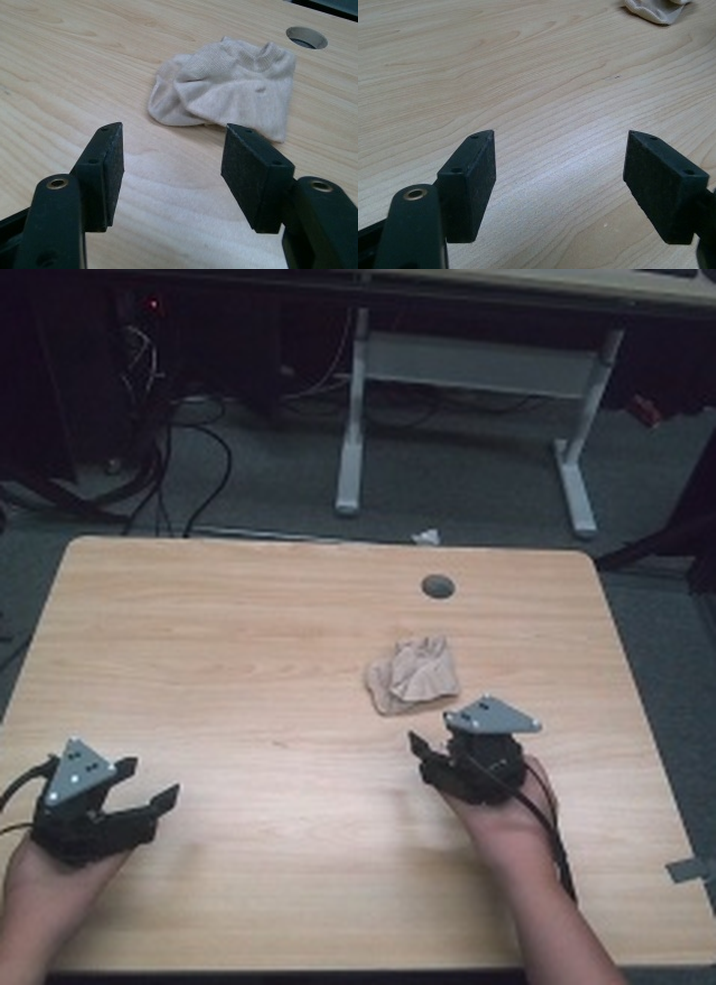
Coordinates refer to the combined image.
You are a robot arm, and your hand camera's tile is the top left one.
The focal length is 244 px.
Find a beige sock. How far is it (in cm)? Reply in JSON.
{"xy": [227, 86], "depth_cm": 18.9}
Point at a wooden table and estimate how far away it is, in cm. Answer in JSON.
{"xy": [1, 84], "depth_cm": 21.6}
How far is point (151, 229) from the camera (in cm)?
14.9
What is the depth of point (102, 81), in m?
0.227
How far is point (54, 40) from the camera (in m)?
0.261
